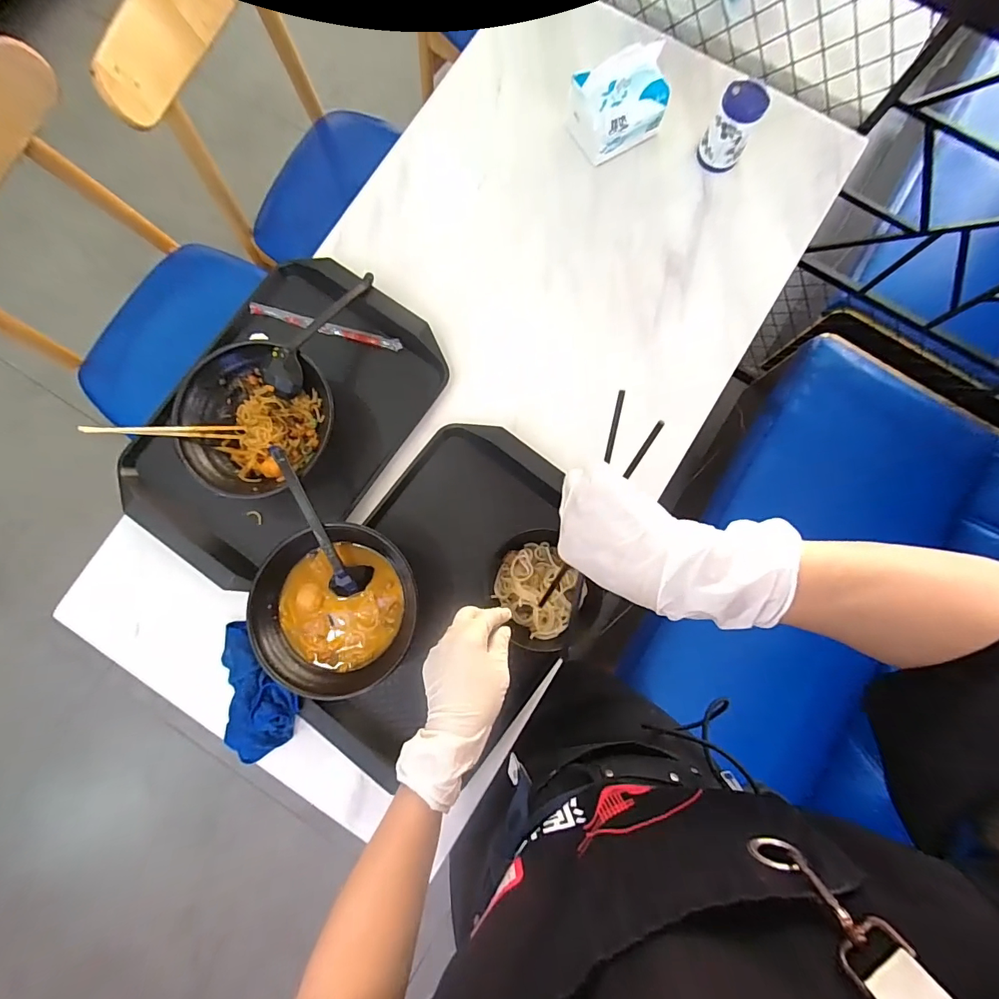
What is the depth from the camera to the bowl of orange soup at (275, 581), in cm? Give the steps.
Edges: (331, 523), (331, 701)
Real span across the view ~ 21.0 cm
Span in the image = 701 - 523 = 178 px
Focal length ~ 430 px
Distance from the camera = focal length * real span / span in the image = 430 * 21.0 / 178 = 50.7 cm
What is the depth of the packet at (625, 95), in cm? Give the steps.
Edges: (663, 40), (595, 165)
Real span across the view ~ 19.9 cm
Span in the image = sqrt((663 - 595)**2 + (165 - 40)**2) = 142 px
Distance from the camera = focal length * real span / span in the image = 430 * 19.9 / 142 = 60.3 cm
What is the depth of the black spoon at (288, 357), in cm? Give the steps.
Edges: (368, 273), (283, 397)
Real span across the view ~ 19.5 cm
Span in the image = sqrt((368 - 283)**2 + (397 - 273)**2) = 150 px
Distance from the camera = focal length * real span / span in the image = 430 * 19.5 / 150 = 55.9 cm
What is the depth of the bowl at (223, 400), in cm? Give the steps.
Edges: (169, 418), (334, 418)
Real span across the view ~ 20.6 cm
Span in the image = 334 - 169 = 165 px
Distance from the camera = focal length * real span / span in the image = 430 * 20.6 / 165 = 53.7 cm
